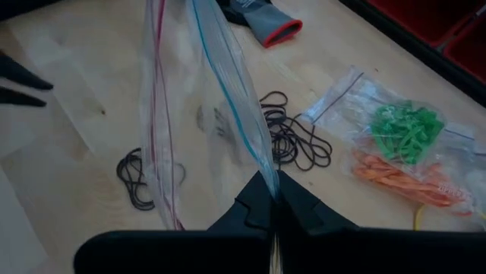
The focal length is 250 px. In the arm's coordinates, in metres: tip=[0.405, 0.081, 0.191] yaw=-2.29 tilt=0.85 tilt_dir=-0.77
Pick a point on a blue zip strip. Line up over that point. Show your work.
Blue zip strip: pixel (261, 169)
Going straight down, the gripper lands at: (245, 234)
Offset right in the picture ≈ -0.005 m (as if seen from straight overhead; perspective puts the point's pixel right of the landing spot)
Offset up in the picture ≈ 0.001 m
Picture right, in the arm's axes = (cos(yaw), sin(yaw)) = (cos(-2.29), sin(-2.29)) = (-0.659, -0.752)
Picture up, in the arm's axes = (-sin(yaw), cos(yaw)) = (0.752, -0.659)
Move = offset right × picture right + offset up × picture up = -0.005 × (-0.659, -0.752) + 0.001 × (0.752, -0.659) = (0.004, 0.003) m
Goal = tip + move = (0.405, 0.081) + (0.004, 0.003) = (0.409, 0.084) m
Distance to move = √(0.004² + 0.003²) = 0.005 m
Lined up before the move (within 0.02 m)? 0.005 < 0.02, so yes
